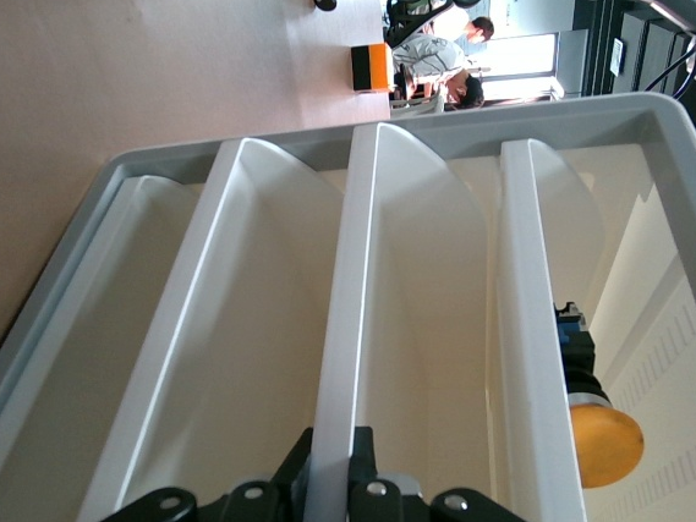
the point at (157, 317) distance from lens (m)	0.182
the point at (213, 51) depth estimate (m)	0.386
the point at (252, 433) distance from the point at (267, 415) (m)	0.015
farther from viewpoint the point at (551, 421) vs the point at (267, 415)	point at (267, 415)
